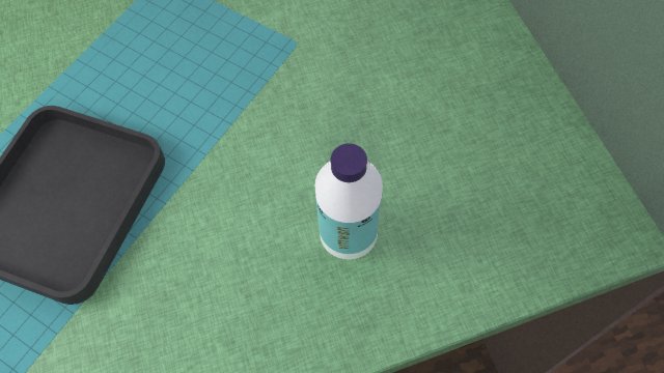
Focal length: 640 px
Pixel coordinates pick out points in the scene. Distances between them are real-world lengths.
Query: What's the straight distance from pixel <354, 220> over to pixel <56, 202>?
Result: 33cm.
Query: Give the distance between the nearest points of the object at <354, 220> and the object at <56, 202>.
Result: 18cm.
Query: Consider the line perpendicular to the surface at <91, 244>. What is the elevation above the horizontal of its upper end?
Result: 90°.
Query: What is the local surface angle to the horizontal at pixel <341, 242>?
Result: 90°.
